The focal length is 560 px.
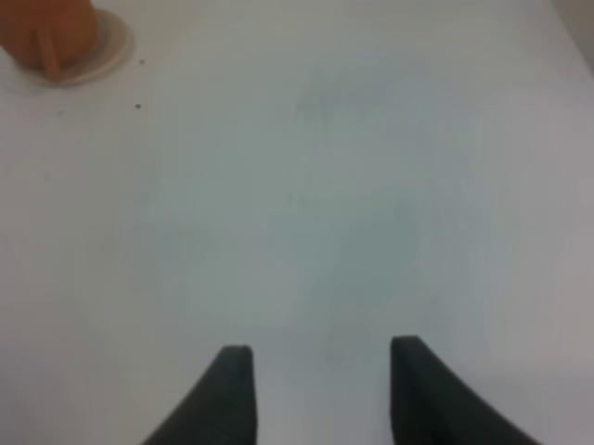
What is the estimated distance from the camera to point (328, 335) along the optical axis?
36.7 cm

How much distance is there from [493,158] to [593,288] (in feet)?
0.428

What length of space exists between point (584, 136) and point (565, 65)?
96 mm

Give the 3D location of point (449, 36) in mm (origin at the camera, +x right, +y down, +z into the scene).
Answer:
(154, -189, 561)

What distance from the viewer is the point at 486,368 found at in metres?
0.350

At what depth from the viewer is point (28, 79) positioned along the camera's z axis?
541 millimetres

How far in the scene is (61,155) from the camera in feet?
1.582

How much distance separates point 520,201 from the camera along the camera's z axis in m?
0.430

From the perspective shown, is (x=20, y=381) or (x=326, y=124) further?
(x=326, y=124)

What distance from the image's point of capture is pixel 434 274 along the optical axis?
1.286ft

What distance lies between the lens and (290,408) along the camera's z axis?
13.59 inches

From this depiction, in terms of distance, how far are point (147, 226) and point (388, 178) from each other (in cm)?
19.3

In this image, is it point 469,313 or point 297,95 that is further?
point 297,95

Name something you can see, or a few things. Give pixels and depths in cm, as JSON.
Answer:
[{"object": "teapot", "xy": [49, 31], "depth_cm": 48.4}]

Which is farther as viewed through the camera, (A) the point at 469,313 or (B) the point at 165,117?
(B) the point at 165,117

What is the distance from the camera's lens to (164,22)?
1.949 ft

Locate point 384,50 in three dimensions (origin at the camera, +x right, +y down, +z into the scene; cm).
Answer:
(8.8, -17.2, 55.1)

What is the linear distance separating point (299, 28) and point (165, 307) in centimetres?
33.6
